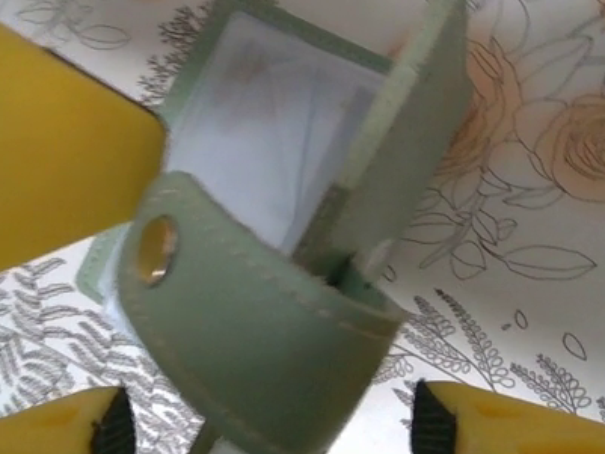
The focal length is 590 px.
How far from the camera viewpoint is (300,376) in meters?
0.06

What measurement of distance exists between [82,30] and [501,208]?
0.14 metres

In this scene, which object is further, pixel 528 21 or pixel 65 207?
pixel 528 21

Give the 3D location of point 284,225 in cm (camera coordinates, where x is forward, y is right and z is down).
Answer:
(16.9, -0.5, -0.1)

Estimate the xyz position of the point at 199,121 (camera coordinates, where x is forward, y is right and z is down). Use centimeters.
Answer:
(17.8, -3.2, -3.2)

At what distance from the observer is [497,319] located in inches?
6.01

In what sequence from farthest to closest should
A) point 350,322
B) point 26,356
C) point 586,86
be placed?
1. point 26,356
2. point 586,86
3. point 350,322

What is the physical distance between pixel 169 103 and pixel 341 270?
0.11 metres

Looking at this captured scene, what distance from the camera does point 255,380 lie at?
6.5cm

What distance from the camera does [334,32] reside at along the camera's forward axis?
0.17 meters

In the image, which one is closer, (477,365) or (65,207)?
(65,207)

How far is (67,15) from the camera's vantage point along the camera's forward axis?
0.636ft

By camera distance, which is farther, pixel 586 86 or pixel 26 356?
pixel 26 356

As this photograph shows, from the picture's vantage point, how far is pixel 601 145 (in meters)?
0.15

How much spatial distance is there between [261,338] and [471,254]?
0.10 metres

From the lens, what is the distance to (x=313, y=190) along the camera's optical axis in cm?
16.7

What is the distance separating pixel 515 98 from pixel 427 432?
0.10 metres

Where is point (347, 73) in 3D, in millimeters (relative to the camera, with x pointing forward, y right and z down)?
(165, 13, -44)

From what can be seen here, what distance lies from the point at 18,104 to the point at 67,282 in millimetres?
136

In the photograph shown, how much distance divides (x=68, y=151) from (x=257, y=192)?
99 mm

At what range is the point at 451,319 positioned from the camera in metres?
0.16

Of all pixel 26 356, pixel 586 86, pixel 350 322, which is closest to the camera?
pixel 350 322

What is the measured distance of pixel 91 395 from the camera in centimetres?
8.5
